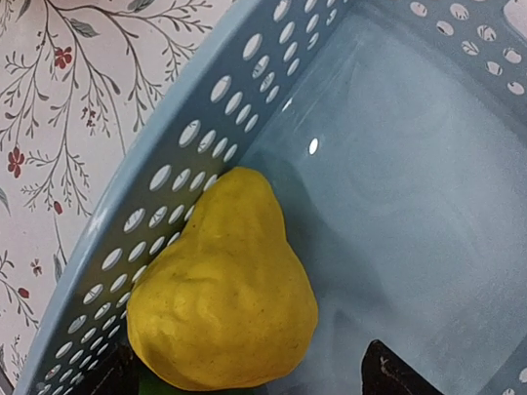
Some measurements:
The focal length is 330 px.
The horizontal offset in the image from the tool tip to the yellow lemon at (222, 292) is 0.8 cm to the left.
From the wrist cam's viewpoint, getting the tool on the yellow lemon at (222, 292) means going up.
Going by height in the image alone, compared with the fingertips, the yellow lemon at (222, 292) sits higher.
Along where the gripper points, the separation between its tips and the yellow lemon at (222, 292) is 1.4 cm.
